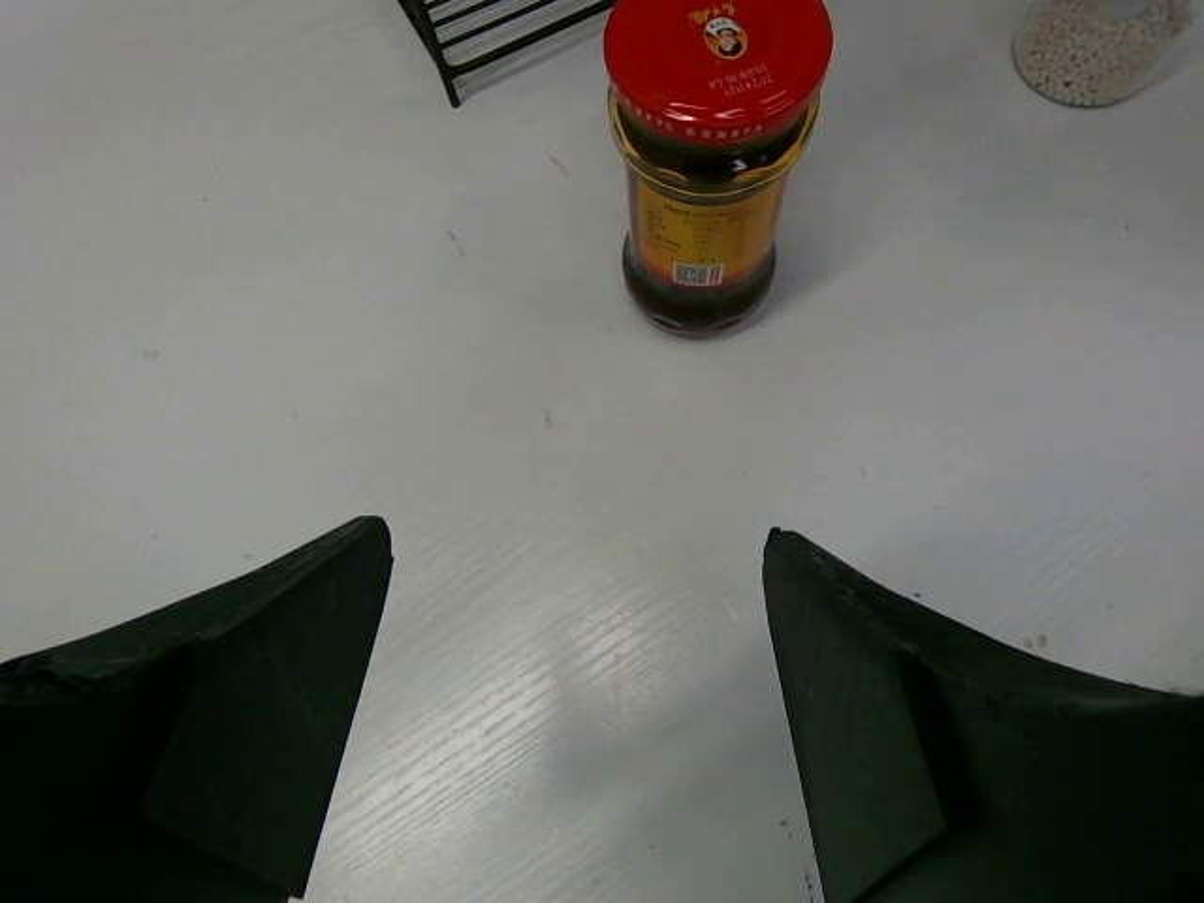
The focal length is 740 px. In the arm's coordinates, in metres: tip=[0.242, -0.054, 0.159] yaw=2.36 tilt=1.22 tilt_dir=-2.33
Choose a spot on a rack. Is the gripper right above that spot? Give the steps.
Rack: at (508, 32)
Spot straight below the gripper: (619, 628)
Gap right in the image ≈ -0.057 m
Gap up in the image ≈ 0.310 m
Image right, in the arm's axes = (cos(yaw), sin(yaw)) = (cos(2.36), sin(2.36)) = (-0.710, 0.704)
Image up, in the arm's axes = (-sin(yaw), cos(yaw)) = (-0.704, -0.710)
Move = gap right × image right + gap up × image up = -0.057 × (-0.710, 0.704) + 0.310 × (-0.704, -0.710) = (-0.178, -0.260) m
New position = tip + move = (0.242, -0.054) + (-0.178, -0.260) = (0.064, -0.314) m
Distance to move = √((-0.178)² + (-0.260)²) = 0.315 m
Lined up (within 0.02 m)? 0.315 ≥ 0.02, so no
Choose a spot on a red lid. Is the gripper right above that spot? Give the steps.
Red lid: at (725, 70)
Spot straight below the gripper: (619, 628)
Gap right in the image ≈ 0.039 m
Gap up in the image ≈ 0.137 m
Image right, in the arm's axes = (cos(yaw), sin(yaw)) = (cos(2.36), sin(2.36)) = (-0.710, 0.704)
Image up, in the arm's axes = (-sin(yaw), cos(yaw)) = (-0.704, -0.710)
Move = gap right × image right + gap up × image up = 0.039 × (-0.710, 0.704) + 0.137 × (-0.704, -0.710) = (-0.124, -0.070) m
New position = tip + move = (0.242, -0.054) + (-0.124, -0.070) = (0.118, -0.124) m
Distance to move = √((-0.124)² + (-0.070)²) = 0.142 m
Lined up (within 0.02 m)? 0.142 ≥ 0.02, so no
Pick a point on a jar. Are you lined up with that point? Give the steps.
Jar: at (1080, 51)
Spot straight below the gripper: (619, 628)
Gap right in the image ≈ 0.212 m
Gap up in the image ≈ 0.250 m
Image right, in the arm's axes = (cos(yaw), sin(yaw)) = (cos(2.36), sin(2.36)) = (-0.710, 0.704)
Image up, in the arm's axes = (-sin(yaw), cos(yaw)) = (-0.704, -0.710)
Move = gap right × image right + gap up × image up = 0.212 × (-0.710, 0.704) + 0.250 × (-0.704, -0.710) = (-0.327, -0.028) m
New position = tip + move = (0.242, -0.054) + (-0.327, -0.028) = (-0.085, -0.082) m
Distance to move = √((-0.327)² + (-0.028)²) = 0.328 m
Lined up (within 0.02 m)? 0.328 ≥ 0.02, so no
